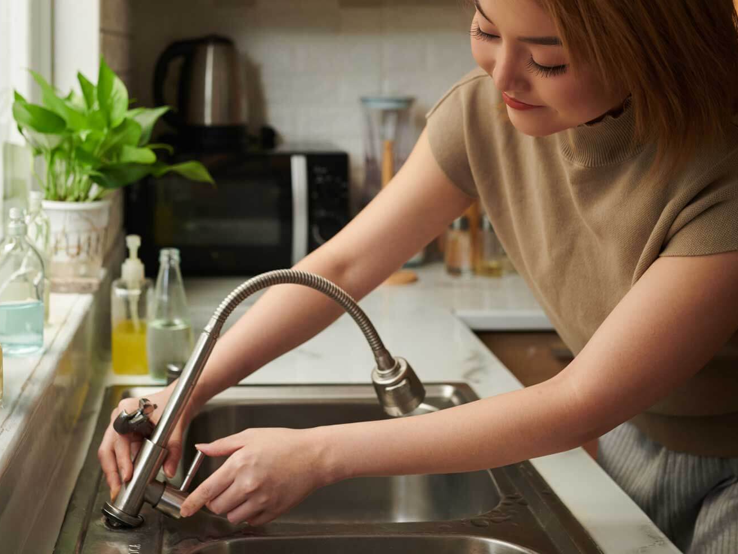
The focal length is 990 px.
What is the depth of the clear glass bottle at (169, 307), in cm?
151.8
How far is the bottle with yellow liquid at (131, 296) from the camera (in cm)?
156.8
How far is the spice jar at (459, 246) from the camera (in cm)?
250.8
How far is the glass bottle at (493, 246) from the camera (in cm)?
252.0
